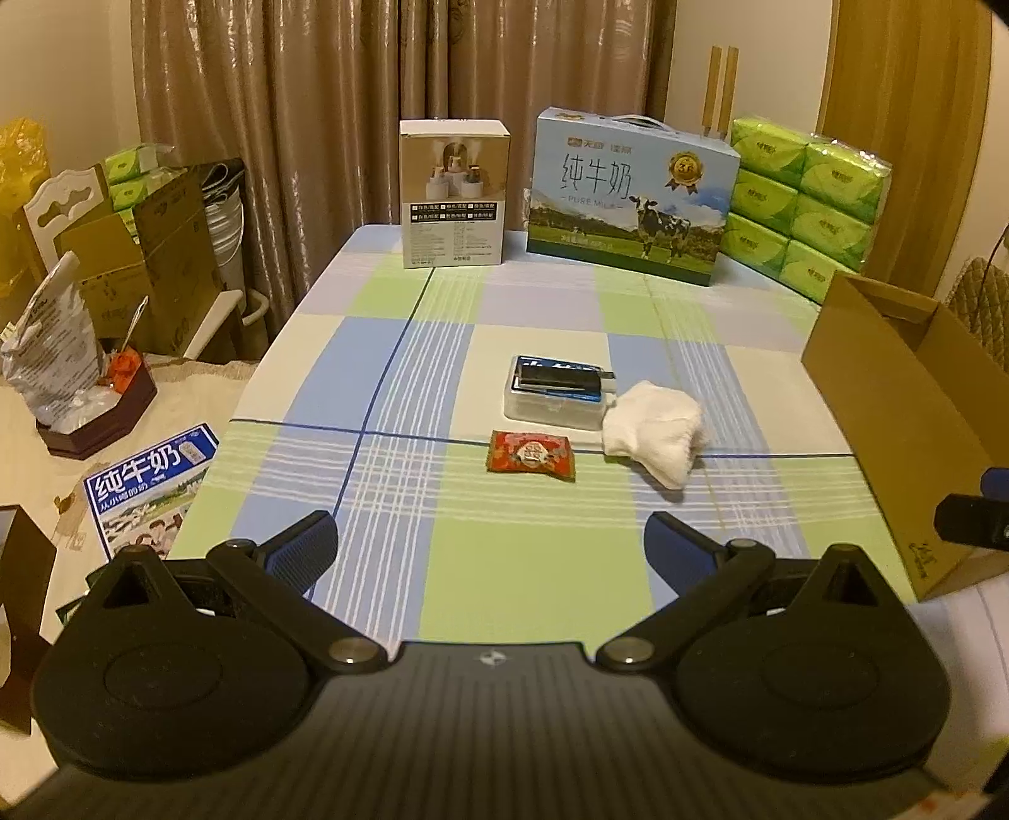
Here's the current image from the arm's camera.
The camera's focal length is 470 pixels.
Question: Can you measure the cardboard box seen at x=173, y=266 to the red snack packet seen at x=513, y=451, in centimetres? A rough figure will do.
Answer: 101 cm

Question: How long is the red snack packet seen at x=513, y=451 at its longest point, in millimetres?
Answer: I make the red snack packet seen at x=513, y=451 about 66 mm.

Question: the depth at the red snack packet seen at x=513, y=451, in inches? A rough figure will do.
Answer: Looks like 14 in.

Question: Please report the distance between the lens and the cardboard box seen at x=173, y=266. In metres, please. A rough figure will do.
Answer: That's 0.90 m.

